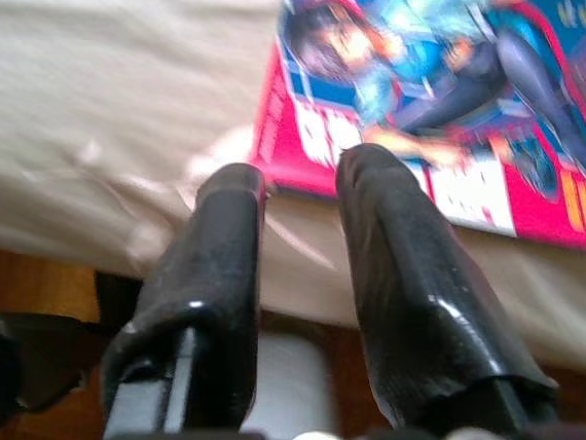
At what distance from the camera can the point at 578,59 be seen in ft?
0.796

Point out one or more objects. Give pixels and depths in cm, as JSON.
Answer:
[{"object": "comic book", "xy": [454, 97], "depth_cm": 24.6}]

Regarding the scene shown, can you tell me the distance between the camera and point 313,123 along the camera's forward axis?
0.801ft

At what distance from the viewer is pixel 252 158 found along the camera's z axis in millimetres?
242

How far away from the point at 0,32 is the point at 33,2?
0.027m

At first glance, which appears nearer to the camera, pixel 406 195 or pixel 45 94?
pixel 406 195

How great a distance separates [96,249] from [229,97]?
0.133 m

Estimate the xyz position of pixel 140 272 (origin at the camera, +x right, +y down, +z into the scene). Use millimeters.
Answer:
(-104, 36, 276)

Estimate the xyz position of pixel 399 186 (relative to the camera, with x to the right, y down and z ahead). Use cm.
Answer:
(1.9, -0.6, 7.4)

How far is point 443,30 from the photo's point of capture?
250 mm

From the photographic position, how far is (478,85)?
9.68 inches

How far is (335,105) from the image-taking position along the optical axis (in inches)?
9.69

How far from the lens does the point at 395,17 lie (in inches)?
9.86

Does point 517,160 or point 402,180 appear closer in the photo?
point 402,180

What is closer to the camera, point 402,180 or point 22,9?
point 402,180

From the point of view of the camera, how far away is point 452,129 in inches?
9.63

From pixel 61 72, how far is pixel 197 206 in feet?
0.742

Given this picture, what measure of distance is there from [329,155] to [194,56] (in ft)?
0.339
